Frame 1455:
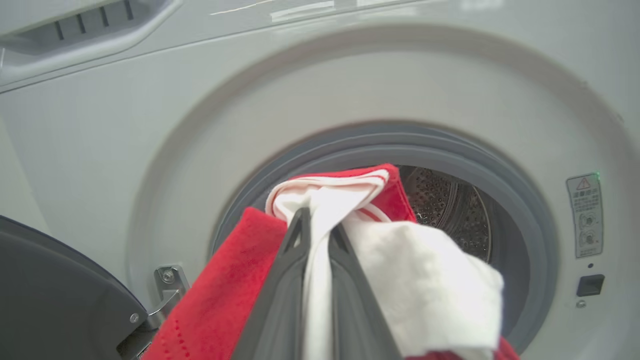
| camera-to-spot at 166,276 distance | 23.3 centimetres |
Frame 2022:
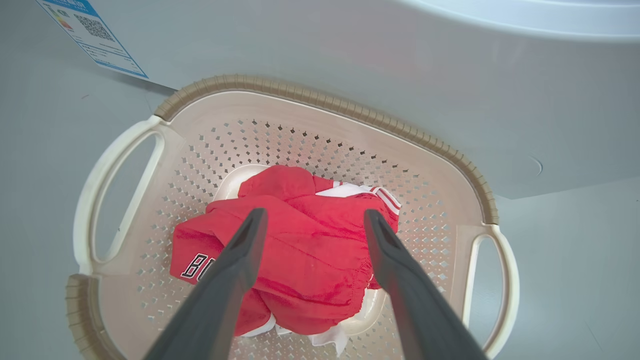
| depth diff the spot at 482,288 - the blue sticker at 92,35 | 15.6 centimetres |
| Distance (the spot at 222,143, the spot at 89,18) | 16.2 centimetres |
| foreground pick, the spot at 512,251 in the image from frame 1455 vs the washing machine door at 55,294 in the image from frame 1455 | the washing machine door at 55,294 in the image from frame 1455 |
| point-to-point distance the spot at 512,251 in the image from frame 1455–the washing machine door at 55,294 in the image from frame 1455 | 34.4 centimetres |
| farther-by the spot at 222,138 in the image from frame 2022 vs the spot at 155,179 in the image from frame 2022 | 5.4 centimetres |
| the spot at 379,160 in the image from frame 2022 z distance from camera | 23.5 centimetres |
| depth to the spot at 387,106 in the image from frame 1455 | 17.1 centimetres |
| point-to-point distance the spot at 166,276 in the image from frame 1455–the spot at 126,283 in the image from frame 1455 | 4.0 centimetres |
